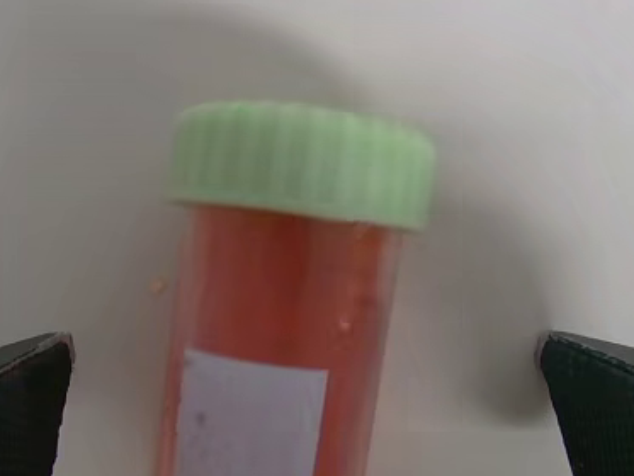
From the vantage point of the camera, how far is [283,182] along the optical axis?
0.080m

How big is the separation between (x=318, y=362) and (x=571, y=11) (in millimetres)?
63

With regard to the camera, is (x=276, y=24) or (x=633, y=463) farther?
(x=276, y=24)

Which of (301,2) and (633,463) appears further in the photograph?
(301,2)

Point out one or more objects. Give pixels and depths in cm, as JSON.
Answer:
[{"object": "red tube", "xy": [269, 464], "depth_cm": 8.2}]

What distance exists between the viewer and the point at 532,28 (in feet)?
0.337

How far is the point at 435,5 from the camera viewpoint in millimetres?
102

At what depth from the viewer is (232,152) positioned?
0.081 metres

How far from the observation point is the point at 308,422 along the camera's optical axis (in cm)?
8.3

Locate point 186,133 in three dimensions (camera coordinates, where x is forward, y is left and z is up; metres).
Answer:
(0.088, 0.017, 0.014)

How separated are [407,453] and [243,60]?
6.3 cm

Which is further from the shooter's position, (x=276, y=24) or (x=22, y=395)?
(x=276, y=24)

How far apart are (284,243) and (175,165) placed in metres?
0.020

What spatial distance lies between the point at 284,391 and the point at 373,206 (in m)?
0.025

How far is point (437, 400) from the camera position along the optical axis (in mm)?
101

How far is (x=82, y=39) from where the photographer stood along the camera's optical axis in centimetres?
10.0

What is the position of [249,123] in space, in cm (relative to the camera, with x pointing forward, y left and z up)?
(8.1, 0.8, 1.4)

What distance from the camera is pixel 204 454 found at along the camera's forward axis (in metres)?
0.084
